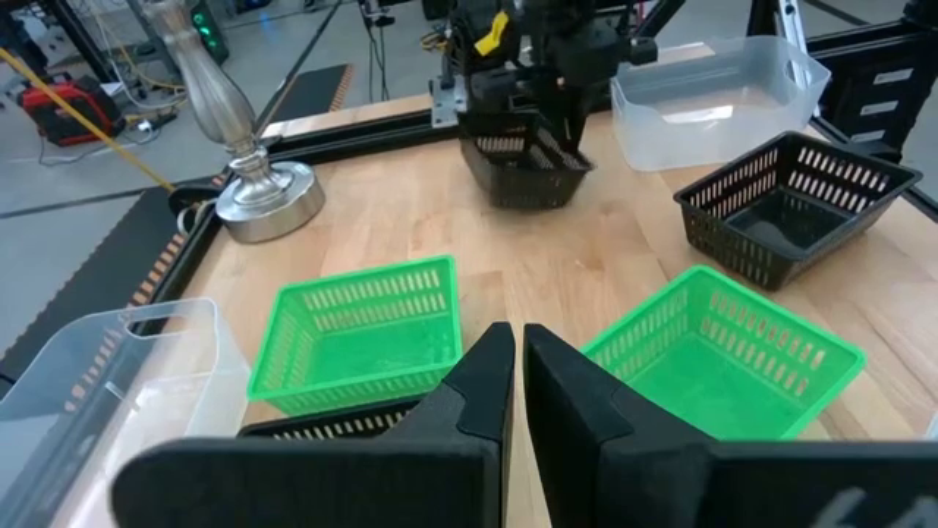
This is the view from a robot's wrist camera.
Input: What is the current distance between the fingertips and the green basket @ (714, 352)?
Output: 0.287 meters
